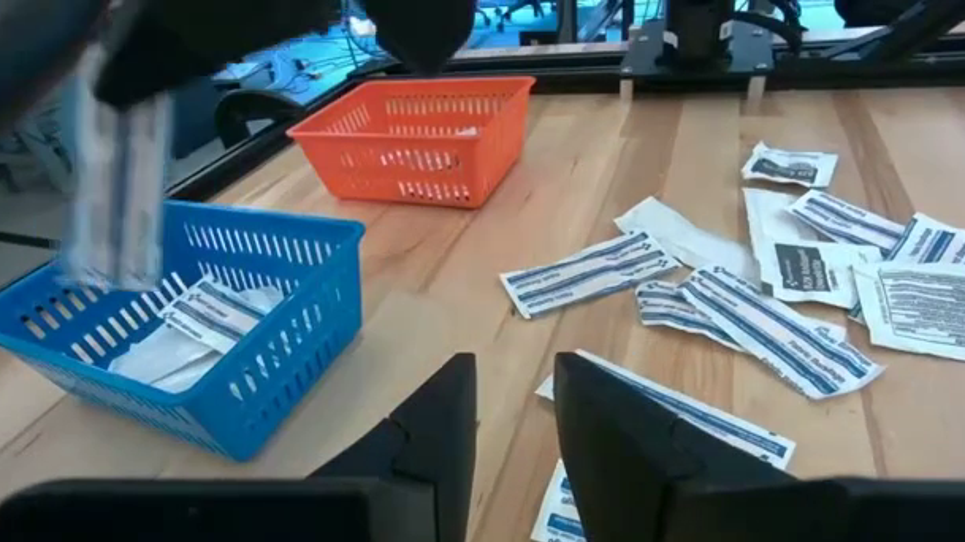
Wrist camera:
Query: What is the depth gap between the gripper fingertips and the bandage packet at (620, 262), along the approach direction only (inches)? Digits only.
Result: 6.7
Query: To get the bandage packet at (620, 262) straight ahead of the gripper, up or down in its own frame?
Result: down
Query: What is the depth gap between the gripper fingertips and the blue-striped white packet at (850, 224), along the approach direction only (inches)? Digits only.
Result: 6.6
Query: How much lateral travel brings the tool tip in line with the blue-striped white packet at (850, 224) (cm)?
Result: 18.9 right
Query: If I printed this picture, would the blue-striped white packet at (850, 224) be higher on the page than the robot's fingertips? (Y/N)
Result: Y.
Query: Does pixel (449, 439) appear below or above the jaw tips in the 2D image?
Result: Below.
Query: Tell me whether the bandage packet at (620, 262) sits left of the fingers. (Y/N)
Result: N.
